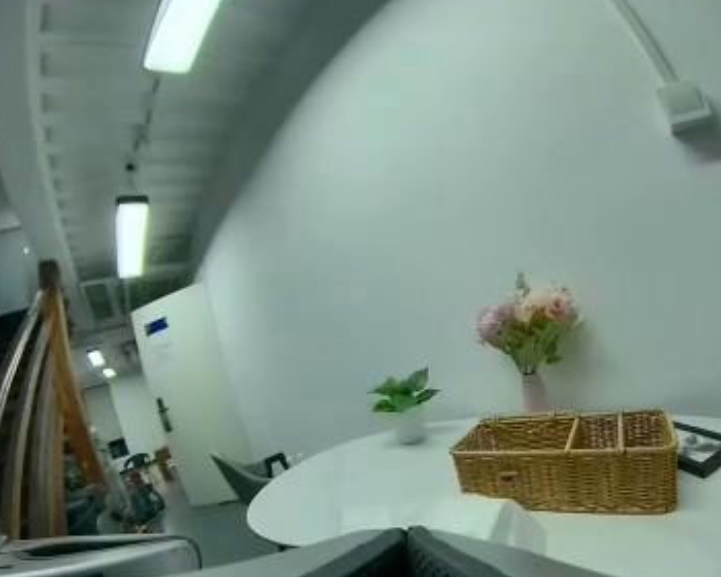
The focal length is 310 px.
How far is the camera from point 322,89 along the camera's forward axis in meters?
1.36

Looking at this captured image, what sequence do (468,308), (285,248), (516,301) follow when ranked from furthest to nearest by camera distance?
(285,248)
(468,308)
(516,301)

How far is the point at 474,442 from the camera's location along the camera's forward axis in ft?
1.53

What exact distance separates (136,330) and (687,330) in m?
3.97

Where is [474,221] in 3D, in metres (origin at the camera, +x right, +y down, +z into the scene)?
(0.306, -0.193, 0.839)

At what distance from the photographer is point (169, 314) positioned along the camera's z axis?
297.9 centimetres

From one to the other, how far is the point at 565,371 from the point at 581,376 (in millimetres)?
42

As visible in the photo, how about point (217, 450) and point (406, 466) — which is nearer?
point (406, 466)

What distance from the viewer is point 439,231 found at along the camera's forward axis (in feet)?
3.04

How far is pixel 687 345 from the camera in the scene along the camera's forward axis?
438 mm

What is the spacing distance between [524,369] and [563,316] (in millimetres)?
169

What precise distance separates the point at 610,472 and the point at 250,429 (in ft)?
8.97

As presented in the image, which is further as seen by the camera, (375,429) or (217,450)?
(217,450)

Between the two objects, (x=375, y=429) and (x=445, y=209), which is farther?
(x=375, y=429)

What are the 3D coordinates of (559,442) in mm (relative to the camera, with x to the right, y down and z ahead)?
(328, 240, 405)

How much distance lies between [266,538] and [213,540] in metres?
2.28

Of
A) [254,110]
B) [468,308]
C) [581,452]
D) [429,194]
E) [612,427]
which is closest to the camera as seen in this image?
[581,452]

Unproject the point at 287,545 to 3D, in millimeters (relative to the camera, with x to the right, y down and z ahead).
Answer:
(-144, 429, 419)

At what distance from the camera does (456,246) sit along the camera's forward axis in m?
0.89

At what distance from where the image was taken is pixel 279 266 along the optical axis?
171.6cm

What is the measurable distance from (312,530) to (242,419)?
8.159ft

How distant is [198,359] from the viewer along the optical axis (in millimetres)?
2852

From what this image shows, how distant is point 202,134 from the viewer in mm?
2135
